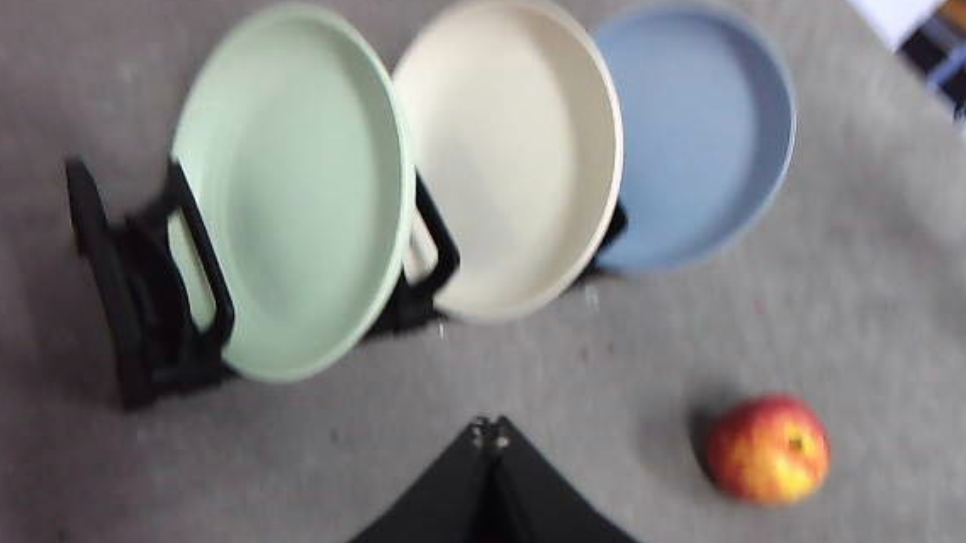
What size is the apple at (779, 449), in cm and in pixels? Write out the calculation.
Physical size: about 7.8 cm
Edges: (707, 449), (829, 449)
Size in pixels = 829 - 707 = 122 px
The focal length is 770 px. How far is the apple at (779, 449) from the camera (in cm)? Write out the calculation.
Depth = focal length * physical size / size in pixels = 770 * 7.8 / 122 = 49.2 cm
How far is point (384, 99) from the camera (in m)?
0.383
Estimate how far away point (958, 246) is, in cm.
78.2
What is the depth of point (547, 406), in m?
0.528
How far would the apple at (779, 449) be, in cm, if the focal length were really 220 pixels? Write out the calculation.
Depth = focal length * physical size / size in pixels = 220 * 7.8 / 122 = 14.1 cm
